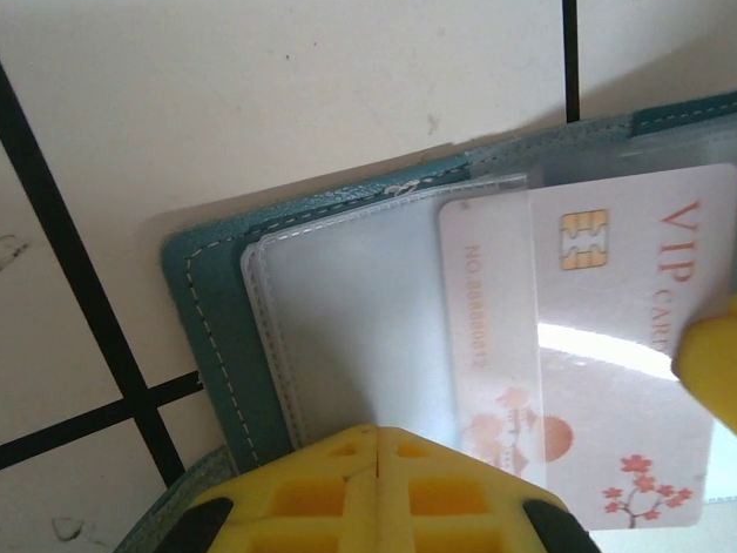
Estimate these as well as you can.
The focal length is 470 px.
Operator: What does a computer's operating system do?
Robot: It manages the computer's hardware and lets other programs run on it.
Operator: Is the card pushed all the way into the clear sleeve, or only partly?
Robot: The card is only partly inside the clear sleeve.
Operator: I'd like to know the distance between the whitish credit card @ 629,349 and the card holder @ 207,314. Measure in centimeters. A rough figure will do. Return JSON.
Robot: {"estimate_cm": 9}
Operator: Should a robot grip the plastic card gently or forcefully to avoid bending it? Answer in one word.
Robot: Gently
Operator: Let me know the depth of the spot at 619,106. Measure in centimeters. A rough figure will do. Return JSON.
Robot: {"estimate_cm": 11}
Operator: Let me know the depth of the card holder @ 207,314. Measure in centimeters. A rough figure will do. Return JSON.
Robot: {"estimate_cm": 8}
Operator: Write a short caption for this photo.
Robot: A yellow gripper works with a pale VIP card at a teal card holder on a white tiled surface.
